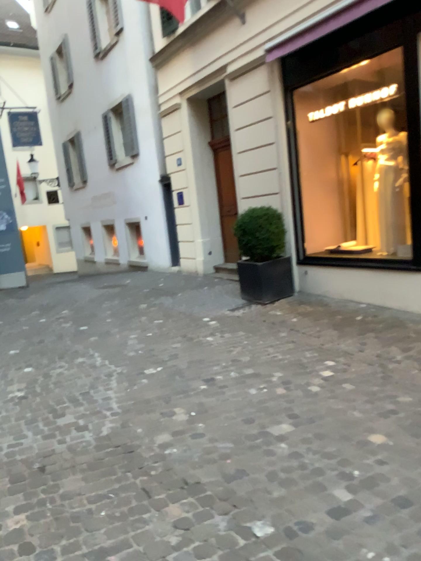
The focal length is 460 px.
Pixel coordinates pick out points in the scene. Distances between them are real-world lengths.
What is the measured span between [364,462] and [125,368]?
2.40m

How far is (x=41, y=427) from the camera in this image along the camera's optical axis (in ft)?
10.4

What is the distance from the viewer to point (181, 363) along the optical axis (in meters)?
4.38

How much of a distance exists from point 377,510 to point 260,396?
1421 millimetres

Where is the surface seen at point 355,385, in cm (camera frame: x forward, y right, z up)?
(369, 117, -89)

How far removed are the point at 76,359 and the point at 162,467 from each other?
2270mm

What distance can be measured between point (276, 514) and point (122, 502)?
76 centimetres

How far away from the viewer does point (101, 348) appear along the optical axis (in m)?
4.98

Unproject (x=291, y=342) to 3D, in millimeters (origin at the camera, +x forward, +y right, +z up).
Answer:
(4938, 882, -725)

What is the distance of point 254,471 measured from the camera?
2539 millimetres

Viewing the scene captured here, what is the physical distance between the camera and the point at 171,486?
7.97 feet

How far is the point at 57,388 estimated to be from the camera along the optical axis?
386 cm

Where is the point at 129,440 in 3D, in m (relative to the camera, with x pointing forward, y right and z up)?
(2.93, -0.51, -1.06)

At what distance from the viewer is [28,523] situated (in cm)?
217

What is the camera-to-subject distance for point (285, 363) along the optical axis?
4.26 metres

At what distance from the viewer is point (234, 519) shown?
2150 mm
